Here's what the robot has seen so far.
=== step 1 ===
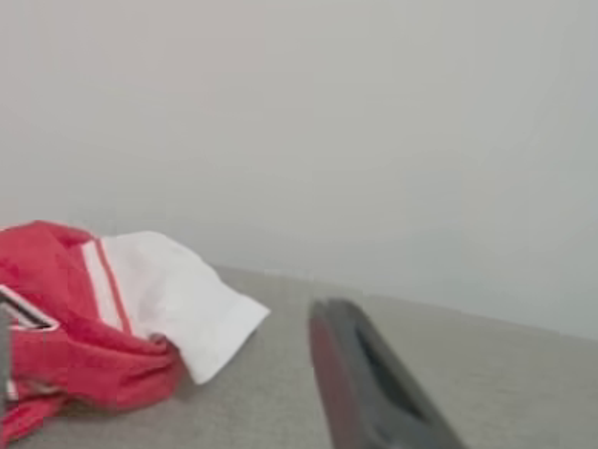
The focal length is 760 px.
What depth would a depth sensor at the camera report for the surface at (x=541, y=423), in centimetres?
The camera sees the surface at (x=541, y=423) at a depth of 40.7 cm.
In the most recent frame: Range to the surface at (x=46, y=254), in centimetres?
From where the picture was taken, the surface at (x=46, y=254) is about 34.0 cm away.
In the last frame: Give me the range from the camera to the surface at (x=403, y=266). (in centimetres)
The depth of the surface at (x=403, y=266) is 69.4 cm.
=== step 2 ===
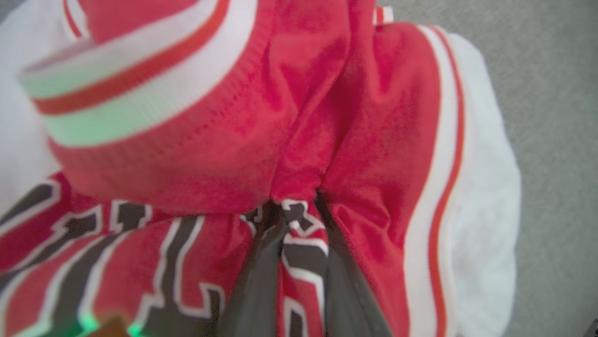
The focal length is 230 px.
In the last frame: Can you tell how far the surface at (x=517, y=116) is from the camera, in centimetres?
The distance between the lens and the surface at (x=517, y=116) is 13.0 cm.
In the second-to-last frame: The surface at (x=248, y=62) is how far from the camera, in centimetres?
The estimated depth of the surface at (x=248, y=62) from the camera is 63.3 cm.
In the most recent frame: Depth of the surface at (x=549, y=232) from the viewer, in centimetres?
The range from the camera to the surface at (x=549, y=232) is 13.2 cm.
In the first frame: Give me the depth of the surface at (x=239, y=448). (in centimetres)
Relative to the camera, the surface at (x=239, y=448) sits at a depth of 34.6 cm.
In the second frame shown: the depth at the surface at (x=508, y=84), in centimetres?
Relative to the camera, the surface at (x=508, y=84) sits at a depth of 13.1 cm.
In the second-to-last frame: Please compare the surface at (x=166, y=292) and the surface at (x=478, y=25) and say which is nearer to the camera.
Depth-wise, of the surface at (x=166, y=292) and the surface at (x=478, y=25), the nearer is the surface at (x=166, y=292).
